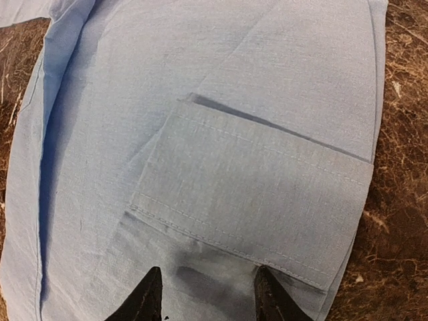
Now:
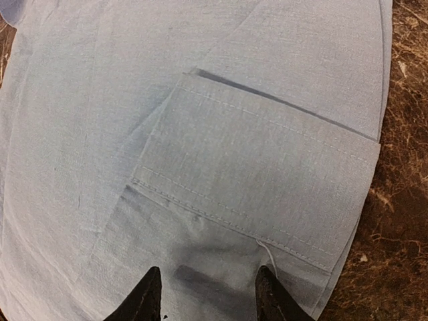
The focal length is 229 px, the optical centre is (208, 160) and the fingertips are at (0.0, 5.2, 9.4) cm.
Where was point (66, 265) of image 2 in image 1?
[69, 285]
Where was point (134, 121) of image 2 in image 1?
[132, 148]
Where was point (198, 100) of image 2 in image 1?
[193, 127]
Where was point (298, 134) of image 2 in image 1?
[292, 158]
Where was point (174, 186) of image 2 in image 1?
[172, 212]
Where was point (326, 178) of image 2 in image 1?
[320, 201]
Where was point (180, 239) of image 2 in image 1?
[179, 262]
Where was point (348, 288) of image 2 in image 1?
[344, 308]
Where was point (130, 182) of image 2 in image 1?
[128, 209]
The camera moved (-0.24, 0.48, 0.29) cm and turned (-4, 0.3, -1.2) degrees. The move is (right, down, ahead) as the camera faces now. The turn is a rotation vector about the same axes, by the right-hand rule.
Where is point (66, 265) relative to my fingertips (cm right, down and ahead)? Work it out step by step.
Same point in image 1: (69, 285)
Lens distortion: too large to triangulate
Depth: about 13.1 cm
Right of the camera: about -10.1 cm
Down from the camera: about 7.5 cm
From the fingertips = (right, down, depth) - fingertips = (-10.1, 7.5, 13.1) - (0.0, 5.2, 9.4) = (-10.1, 2.3, 3.7) cm
Between the fingers? no
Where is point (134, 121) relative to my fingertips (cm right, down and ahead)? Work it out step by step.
Same point in image 1: (132, 148)
Lens distortion: small
Corrected for the turn = (132, 148) rotated by (4, -0.3, 1.2) degrees = (131, 130)
Parallax in y = 130 - 121 = 9 px, too small to triangulate
Depth: about 11.7 cm
Right of the camera: about -4.0 cm
Down from the camera: about -2.1 cm
From the fingertips = (right, down, depth) - fingertips = (-4.0, -2.1, 11.7) - (0.0, 5.2, 9.4) = (-4.0, -7.3, 2.3) cm
Between the fingers? no
